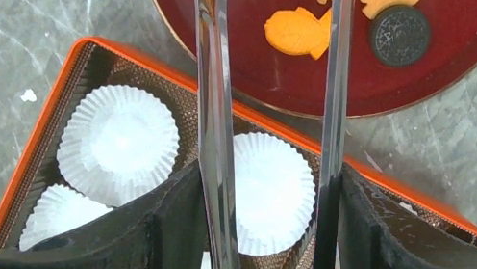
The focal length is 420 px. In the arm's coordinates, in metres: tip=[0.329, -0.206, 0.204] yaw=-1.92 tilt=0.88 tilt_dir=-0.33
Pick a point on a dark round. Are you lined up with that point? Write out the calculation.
Dark round: pixel (399, 28)
Where the gripper would land if it went straight down: (285, 141)
Error right in the picture: about 0.082 m
Error up in the picture: about 0.083 m
Picture right, in the arm's axes = (cos(yaw), sin(yaw)) = (cos(-1.92), sin(-1.92)) = (-0.342, -0.940)
Picture up, in the arm's axes = (-sin(yaw), cos(yaw)) = (0.940, -0.342)
Move = error right * picture right + error up * picture up = 0.082 * (-0.342, -0.940) + 0.083 * (0.940, -0.342) = (0.050, -0.105) m
New position = tip + move = (0.329, -0.206) + (0.050, -0.105) = (0.379, -0.311) m
Distance to move = sqrt(0.050^2 + (-0.105)^2) = 0.116 m
Lined up (within 0.02 m)? 0.116 >= 0.02, so no
